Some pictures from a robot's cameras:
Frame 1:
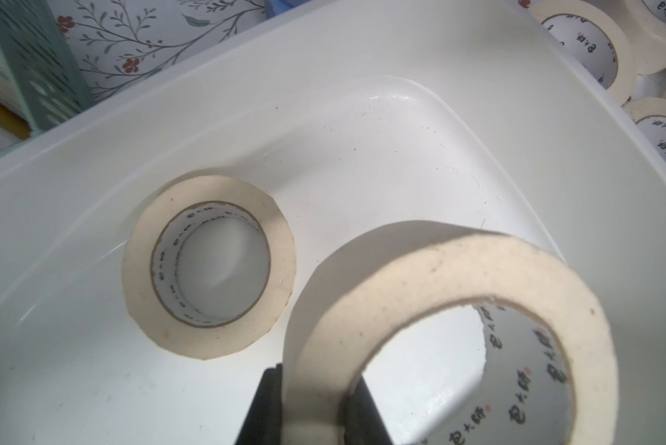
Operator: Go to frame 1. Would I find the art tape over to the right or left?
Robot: right
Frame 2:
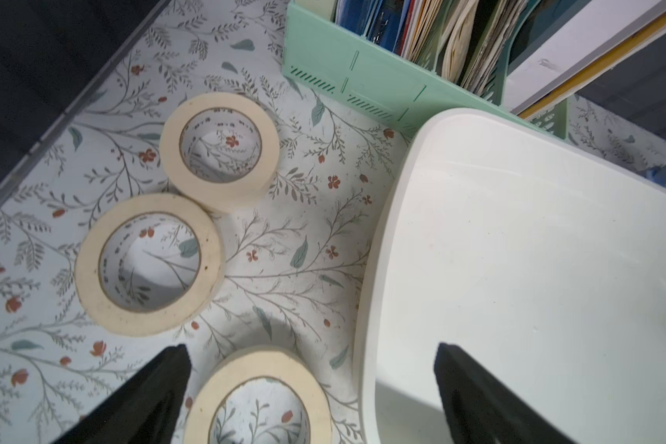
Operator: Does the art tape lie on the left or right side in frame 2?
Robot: left
